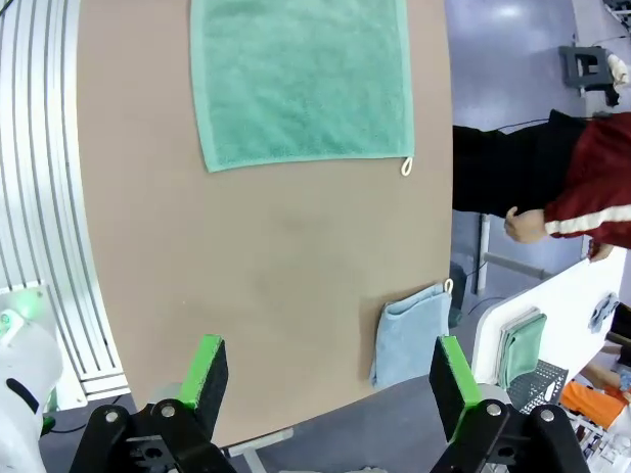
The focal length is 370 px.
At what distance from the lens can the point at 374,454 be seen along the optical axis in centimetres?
204.4

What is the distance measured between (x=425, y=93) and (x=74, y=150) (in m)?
0.58

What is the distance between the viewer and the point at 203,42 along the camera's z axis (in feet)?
1.36

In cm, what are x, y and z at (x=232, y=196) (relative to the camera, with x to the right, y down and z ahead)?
(-10.9, -5.3, 47.7)

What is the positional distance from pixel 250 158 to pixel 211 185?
0.06 m

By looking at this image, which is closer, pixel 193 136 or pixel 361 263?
pixel 193 136

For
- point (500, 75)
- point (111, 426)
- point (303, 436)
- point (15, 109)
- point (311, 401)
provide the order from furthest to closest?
1. point (500, 75)
2. point (303, 436)
3. point (311, 401)
4. point (15, 109)
5. point (111, 426)

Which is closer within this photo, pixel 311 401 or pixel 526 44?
pixel 311 401

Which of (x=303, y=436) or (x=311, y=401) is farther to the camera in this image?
(x=303, y=436)

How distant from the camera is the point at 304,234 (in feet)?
1.76

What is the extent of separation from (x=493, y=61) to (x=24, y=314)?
2.39 meters

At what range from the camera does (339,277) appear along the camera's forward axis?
57.7cm

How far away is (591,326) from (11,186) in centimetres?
185.3

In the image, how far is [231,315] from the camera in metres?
0.51

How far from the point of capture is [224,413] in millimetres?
531

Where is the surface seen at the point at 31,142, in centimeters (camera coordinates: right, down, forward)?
(-44.3, -14.9, 44.2)

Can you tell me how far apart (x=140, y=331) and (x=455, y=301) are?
4.190 ft

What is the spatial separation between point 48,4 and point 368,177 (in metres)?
0.61

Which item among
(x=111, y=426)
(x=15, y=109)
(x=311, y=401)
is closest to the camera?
(x=111, y=426)

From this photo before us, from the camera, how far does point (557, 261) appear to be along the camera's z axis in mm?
2558

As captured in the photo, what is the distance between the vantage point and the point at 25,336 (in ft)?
1.43

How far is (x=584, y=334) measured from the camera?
3.875 ft

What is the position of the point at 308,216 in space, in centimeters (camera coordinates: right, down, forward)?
(-1.0, -2.9, 53.2)
